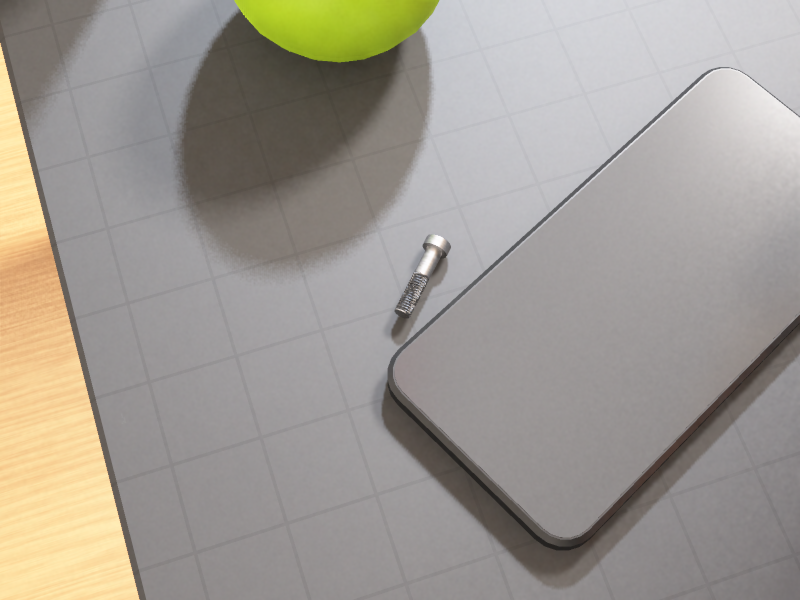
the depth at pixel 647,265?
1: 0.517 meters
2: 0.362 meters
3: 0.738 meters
2

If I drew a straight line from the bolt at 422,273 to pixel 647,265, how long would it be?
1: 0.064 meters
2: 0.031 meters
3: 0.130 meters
1

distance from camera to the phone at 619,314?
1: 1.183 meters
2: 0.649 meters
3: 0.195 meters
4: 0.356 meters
4

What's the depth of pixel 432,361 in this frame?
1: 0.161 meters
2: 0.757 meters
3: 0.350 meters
3

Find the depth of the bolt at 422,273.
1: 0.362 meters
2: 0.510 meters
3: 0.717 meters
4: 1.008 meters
1

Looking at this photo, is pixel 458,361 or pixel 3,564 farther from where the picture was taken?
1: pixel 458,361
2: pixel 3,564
2

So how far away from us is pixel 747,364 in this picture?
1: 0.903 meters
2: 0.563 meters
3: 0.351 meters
3

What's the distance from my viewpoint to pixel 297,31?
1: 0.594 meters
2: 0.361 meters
2

